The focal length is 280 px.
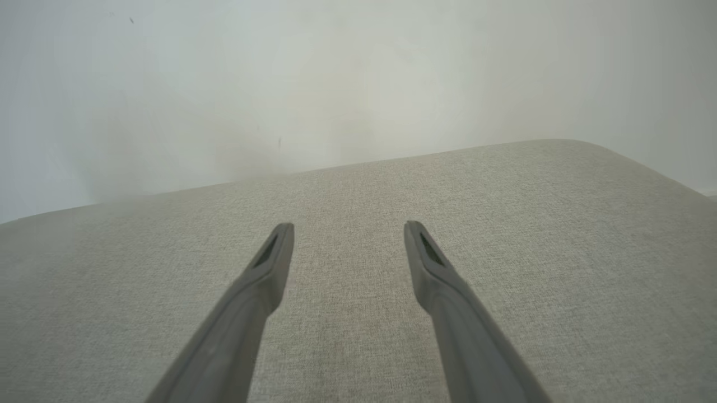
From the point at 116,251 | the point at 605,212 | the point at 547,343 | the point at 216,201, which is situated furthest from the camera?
the point at 216,201

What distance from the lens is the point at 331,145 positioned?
550 mm

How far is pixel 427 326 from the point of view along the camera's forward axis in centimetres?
16.2

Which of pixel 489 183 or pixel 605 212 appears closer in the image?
pixel 605 212

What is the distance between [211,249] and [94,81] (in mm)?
516

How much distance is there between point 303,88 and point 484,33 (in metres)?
0.320

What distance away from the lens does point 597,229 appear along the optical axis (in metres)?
0.209

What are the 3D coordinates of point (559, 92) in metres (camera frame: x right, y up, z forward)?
(0.370, 0.240, 0.494)

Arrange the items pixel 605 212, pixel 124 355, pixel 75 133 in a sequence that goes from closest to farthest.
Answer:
pixel 124 355 < pixel 605 212 < pixel 75 133

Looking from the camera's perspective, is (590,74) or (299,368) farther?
(590,74)

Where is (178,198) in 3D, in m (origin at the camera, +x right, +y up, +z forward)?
(-0.240, 0.031, 0.362)

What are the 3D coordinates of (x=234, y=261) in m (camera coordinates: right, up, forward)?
(-0.104, -0.033, 0.230)

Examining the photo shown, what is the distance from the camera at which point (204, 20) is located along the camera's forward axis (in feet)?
1.444

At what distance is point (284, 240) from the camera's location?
0.321 feet

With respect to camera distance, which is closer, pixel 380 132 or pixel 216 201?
pixel 216 201

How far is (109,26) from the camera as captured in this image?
0.441 m

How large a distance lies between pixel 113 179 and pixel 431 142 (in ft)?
2.259

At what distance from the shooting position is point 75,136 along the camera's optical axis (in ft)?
1.764

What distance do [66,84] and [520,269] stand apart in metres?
0.783

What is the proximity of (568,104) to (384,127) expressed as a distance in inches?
13.73

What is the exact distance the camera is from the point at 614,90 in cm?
49.0

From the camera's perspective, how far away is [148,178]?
585 mm

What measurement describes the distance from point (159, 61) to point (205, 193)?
0.301 m
